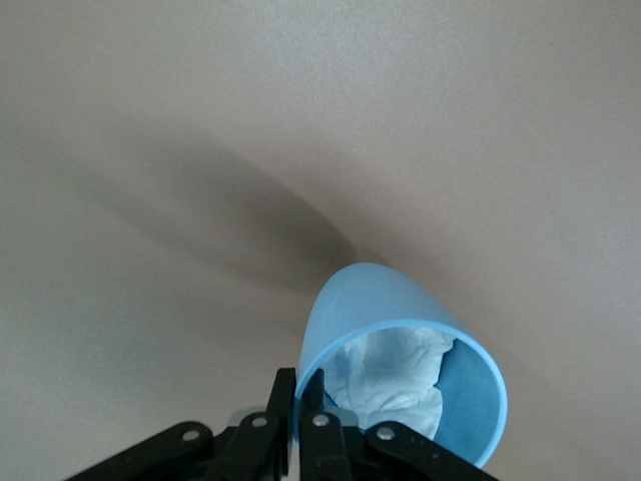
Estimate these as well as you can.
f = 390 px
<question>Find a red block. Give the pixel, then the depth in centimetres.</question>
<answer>No red block in view, so I can't say.</answer>
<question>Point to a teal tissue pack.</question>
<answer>I don't see any teal tissue pack in this image.</answer>
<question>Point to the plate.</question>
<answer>I can't tell, because I don't see any plate.</answer>
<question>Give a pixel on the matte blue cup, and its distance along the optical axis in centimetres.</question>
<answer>x=383, y=299, 15.4 centimetres</answer>
